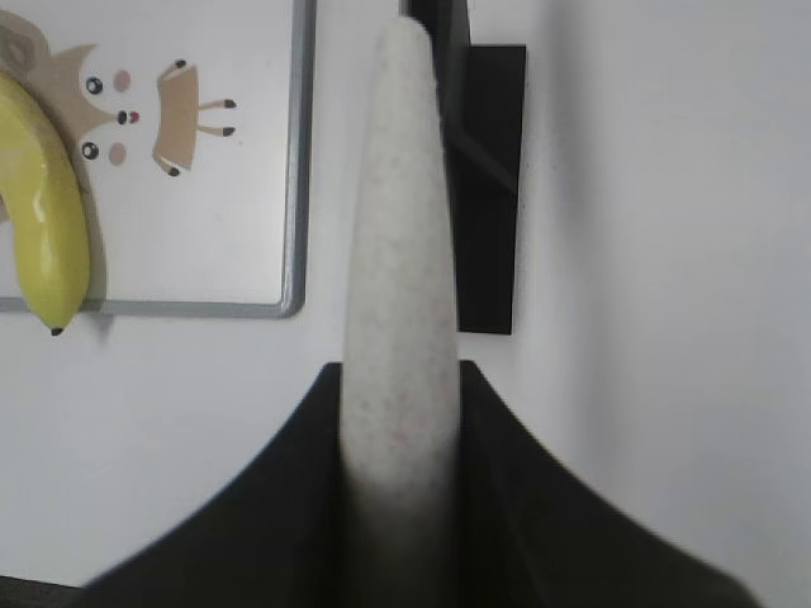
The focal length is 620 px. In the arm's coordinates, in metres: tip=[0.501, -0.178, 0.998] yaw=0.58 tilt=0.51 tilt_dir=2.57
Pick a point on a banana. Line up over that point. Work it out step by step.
Banana: pixel (51, 215)
Going straight down, the gripper lands at: (401, 411)
Offset right in the picture ≈ -0.226 m
Offset up in the picture ≈ 0.068 m
Picture right, in the arm's axes = (cos(yaw), sin(yaw)) = (cos(0.58), sin(0.58)) = (0.836, 0.548)
Picture up, in the arm's axes = (-sin(yaw), cos(yaw)) = (-0.548, 0.836)
Move = offset right × picture right + offset up × picture up = -0.226 × (0.836, 0.548) + 0.068 × (-0.548, 0.836) = (-0.226, -0.067) m
Target = tip + move = (0.501, -0.178) + (-0.226, -0.067) = (0.275, -0.245) m
Distance to move = √((-0.226)² + (-0.067)²) = 0.236 m
Lined up before the move (within 0.02 m)? 0.236 ≥ 0.02, so no
